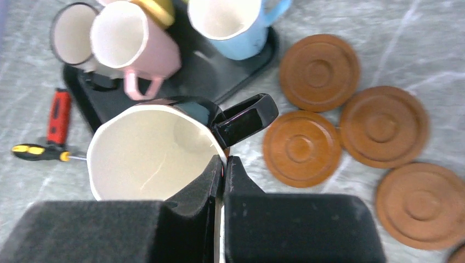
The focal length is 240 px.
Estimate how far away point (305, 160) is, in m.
0.338
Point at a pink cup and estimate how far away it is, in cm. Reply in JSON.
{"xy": [134, 47], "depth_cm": 30.9}
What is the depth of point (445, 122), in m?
0.305
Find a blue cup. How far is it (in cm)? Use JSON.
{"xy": [233, 22], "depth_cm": 26.5}
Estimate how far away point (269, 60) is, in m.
0.350
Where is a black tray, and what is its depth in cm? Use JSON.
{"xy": [212, 76], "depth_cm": 38.1}
